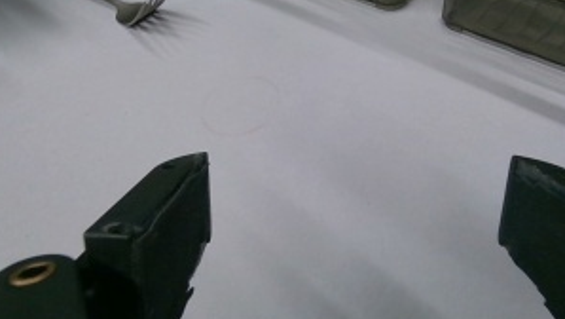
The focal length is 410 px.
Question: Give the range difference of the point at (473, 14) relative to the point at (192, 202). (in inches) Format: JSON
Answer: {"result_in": 4}

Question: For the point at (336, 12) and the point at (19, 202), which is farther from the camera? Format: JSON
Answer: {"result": "point at (336, 12)"}

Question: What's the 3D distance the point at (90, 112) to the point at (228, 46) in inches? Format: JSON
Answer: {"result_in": 3}

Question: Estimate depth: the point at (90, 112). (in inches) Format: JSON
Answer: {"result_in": 9}

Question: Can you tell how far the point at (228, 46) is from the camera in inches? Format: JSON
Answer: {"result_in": 9}

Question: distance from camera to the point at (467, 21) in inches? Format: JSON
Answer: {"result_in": 8}

